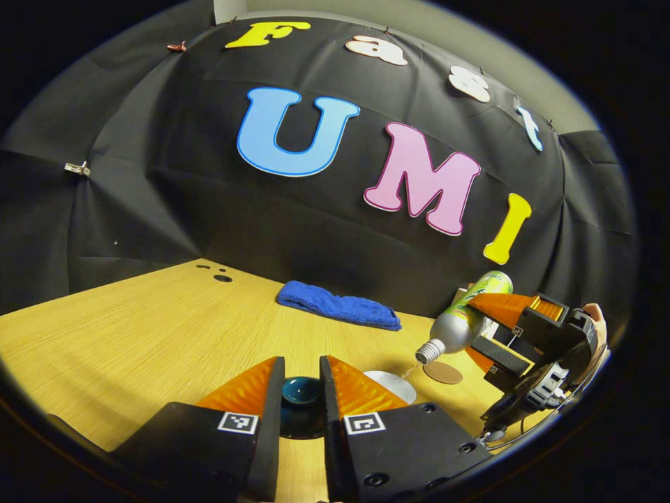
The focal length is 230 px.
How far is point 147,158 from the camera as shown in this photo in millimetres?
471

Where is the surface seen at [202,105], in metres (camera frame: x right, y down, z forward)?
(-0.409, -0.553, 0.486)

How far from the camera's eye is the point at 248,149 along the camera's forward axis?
0.57 meters

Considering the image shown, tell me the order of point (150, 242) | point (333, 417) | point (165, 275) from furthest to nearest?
point (150, 242)
point (165, 275)
point (333, 417)

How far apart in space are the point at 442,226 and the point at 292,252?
1.692 feet

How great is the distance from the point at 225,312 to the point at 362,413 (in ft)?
1.28

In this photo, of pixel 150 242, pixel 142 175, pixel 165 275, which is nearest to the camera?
pixel 165 275

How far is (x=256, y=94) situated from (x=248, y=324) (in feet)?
2.44

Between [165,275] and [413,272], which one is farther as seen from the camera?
[413,272]

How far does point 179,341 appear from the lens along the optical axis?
8.91 inches

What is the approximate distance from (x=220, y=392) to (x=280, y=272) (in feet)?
2.18

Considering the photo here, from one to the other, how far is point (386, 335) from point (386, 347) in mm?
80

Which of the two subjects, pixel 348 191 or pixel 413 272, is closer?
pixel 348 191

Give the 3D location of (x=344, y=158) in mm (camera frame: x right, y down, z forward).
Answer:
(35, -318, 630)

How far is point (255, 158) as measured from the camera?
0.58 m

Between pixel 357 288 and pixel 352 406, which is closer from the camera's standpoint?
pixel 352 406

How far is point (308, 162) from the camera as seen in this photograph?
61.4 cm

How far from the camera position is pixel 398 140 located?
2.051ft

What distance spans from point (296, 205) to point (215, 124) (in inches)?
16.15

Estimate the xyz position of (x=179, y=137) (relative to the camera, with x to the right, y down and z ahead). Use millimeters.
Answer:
(-477, -424, 503)

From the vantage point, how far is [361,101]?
0.58m

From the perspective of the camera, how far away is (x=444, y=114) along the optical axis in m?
0.62

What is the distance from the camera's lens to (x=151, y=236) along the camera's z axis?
1.830 ft
